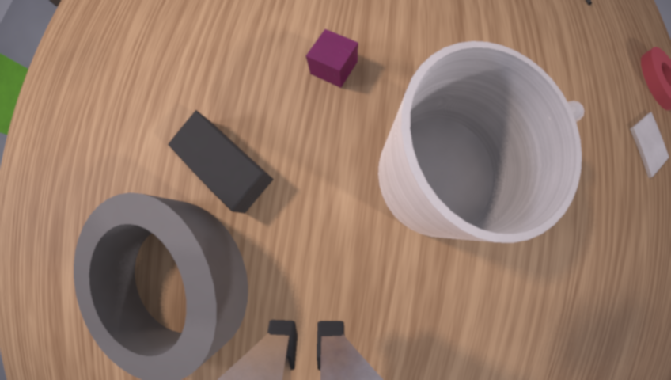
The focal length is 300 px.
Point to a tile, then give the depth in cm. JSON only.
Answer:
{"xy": [650, 144], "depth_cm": 16.9}

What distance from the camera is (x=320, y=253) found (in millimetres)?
179

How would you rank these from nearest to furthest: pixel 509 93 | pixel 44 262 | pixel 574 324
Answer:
pixel 509 93 < pixel 574 324 < pixel 44 262

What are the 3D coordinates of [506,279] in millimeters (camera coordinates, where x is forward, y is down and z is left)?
(170, 59, -112)

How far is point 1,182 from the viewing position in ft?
0.671

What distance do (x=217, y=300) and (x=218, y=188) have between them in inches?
2.48

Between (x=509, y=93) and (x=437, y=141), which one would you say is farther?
(x=437, y=141)

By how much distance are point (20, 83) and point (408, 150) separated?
2.053 m

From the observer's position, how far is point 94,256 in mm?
139

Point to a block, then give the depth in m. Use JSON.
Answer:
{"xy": [220, 163], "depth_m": 0.164}

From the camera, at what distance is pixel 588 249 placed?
16.8cm

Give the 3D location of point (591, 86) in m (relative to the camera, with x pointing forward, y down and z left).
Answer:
(0.183, -0.089, -0.221)

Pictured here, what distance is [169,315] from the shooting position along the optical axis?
0.178 meters

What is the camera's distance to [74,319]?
0.180m

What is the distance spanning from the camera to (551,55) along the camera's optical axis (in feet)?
0.617

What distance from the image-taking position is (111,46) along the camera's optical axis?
21.1 centimetres

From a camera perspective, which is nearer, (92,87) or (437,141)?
(437,141)

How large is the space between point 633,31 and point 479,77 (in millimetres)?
313

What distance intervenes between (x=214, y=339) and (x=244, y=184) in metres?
0.085

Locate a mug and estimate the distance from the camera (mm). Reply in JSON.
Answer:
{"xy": [482, 147], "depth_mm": 178}
